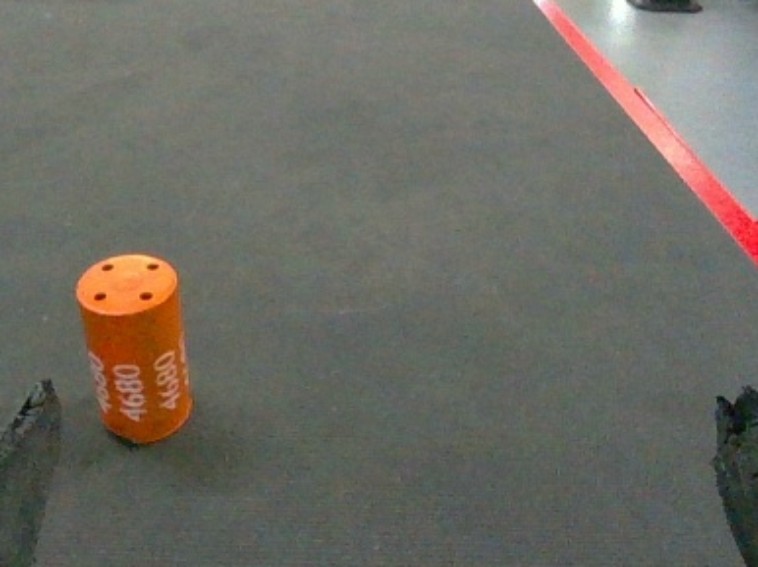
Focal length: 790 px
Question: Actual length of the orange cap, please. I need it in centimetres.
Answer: 8.9

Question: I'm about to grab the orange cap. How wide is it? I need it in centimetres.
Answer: 4.2

